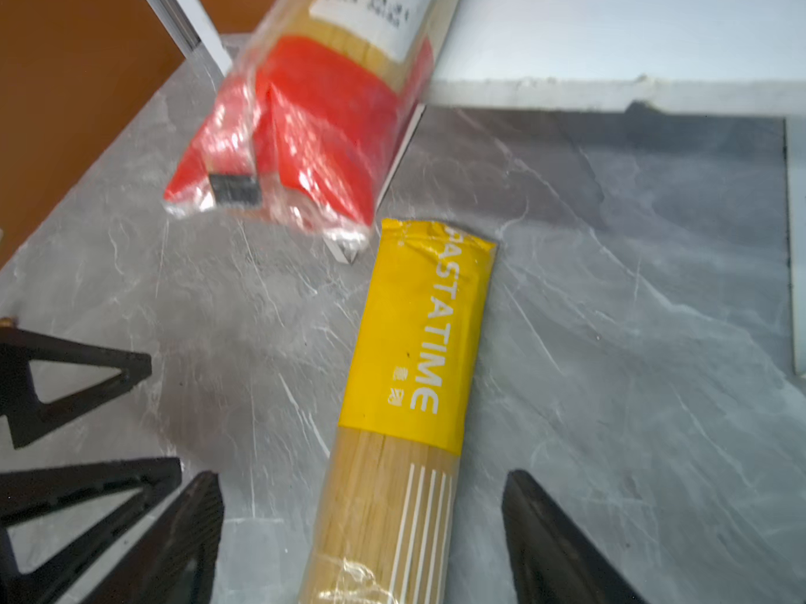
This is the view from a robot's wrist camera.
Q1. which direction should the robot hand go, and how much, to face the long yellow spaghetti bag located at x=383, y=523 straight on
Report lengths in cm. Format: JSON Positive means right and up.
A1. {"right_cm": 0.6, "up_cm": -10.6}

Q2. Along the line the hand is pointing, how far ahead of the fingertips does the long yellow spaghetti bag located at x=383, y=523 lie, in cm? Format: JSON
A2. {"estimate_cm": 6.0}

